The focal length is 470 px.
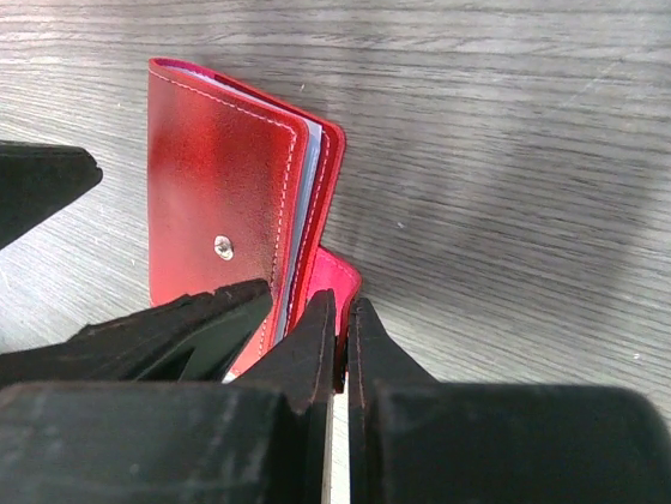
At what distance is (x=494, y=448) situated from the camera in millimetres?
31

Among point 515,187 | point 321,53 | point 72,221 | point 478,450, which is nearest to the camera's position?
point 478,450

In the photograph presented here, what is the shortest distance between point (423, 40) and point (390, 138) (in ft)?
0.09

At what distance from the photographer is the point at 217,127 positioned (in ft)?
0.49

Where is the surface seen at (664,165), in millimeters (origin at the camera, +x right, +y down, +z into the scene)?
(70, -18, 96)

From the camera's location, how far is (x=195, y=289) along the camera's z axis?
0.18m

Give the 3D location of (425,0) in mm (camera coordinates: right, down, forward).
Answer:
(23, -63, 116)

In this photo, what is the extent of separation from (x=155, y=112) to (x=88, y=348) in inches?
4.01

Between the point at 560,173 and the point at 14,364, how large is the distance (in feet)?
0.39

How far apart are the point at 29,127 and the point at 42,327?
15.7 cm

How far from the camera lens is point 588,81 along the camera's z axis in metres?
0.10

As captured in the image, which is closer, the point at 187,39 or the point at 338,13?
the point at 338,13

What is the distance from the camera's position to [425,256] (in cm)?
13.8

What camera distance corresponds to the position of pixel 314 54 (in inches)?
5.53

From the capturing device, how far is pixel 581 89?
10.2 centimetres

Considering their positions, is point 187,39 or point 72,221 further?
point 72,221

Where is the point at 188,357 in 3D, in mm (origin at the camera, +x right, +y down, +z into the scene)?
(-36, 26, 117)

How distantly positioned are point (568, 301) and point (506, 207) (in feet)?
0.09

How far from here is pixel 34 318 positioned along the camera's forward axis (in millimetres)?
358

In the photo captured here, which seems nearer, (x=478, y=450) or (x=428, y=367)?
(x=478, y=450)

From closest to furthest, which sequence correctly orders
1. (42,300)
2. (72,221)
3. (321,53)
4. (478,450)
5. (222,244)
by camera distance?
1. (478,450)
2. (321,53)
3. (222,244)
4. (72,221)
5. (42,300)

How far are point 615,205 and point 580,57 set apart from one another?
34mm

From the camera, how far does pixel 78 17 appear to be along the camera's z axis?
207mm
